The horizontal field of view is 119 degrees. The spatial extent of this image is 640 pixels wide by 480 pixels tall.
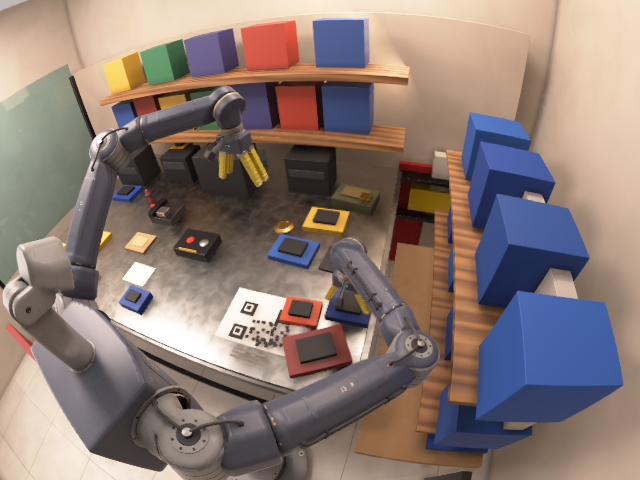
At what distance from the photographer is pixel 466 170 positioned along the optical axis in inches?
42.46

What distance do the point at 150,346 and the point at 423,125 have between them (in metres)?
2.279

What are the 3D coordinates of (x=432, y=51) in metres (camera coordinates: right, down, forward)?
(0.554, -0.928, 1.252)

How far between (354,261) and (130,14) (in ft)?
7.902

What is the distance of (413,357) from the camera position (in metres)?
0.539

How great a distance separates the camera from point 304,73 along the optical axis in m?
1.174

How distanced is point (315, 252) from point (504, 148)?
2.650 feet

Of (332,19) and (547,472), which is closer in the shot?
(547,472)

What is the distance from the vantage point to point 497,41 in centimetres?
109.7

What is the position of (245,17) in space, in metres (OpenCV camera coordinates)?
(-0.449, -1.342, 1.485)

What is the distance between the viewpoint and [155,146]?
2205mm

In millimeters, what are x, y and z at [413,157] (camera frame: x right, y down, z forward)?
(548, -484, 1708)

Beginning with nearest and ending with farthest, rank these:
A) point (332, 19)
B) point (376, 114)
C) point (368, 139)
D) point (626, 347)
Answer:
point (626, 347) → point (332, 19) → point (368, 139) → point (376, 114)

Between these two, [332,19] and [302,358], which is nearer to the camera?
[302,358]

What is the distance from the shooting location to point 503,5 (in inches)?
41.47

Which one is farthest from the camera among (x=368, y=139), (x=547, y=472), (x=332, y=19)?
(x=368, y=139)

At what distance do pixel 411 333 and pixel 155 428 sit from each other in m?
0.500

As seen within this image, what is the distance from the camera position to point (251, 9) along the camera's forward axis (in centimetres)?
144.1

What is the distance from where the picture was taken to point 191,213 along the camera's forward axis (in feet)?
5.003

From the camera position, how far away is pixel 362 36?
3.525 feet

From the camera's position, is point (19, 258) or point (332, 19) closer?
point (19, 258)

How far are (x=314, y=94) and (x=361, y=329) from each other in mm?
1039

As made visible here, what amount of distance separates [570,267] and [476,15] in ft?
4.559
